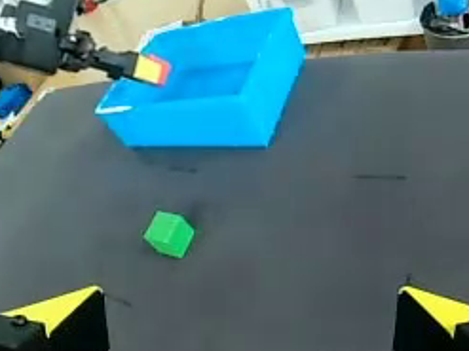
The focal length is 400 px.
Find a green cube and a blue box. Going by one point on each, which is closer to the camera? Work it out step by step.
Green cube: at (171, 234), depth ≈ 34.9 cm
Blue box: at (206, 84), depth ≈ 54.6 cm
Compare the depths: 34.9 < 54.6
Closer to the camera: green cube
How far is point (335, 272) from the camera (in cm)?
29.7
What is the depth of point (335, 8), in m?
1.547
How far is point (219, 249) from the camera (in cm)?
35.4
